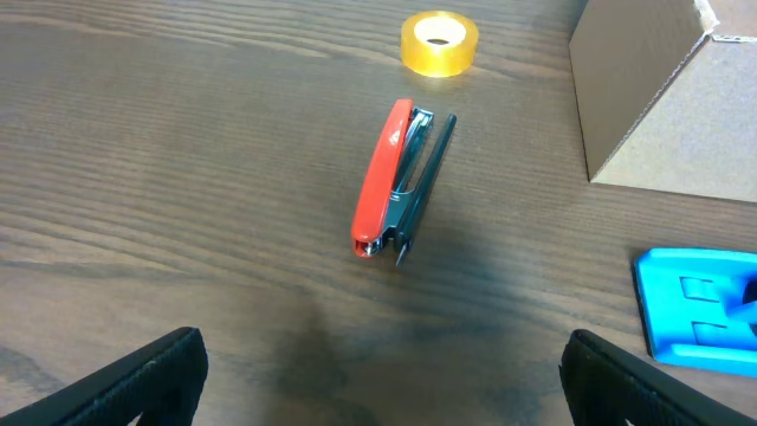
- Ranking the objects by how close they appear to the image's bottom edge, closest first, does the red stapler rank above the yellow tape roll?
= yes
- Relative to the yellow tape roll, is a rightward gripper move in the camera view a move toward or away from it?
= toward
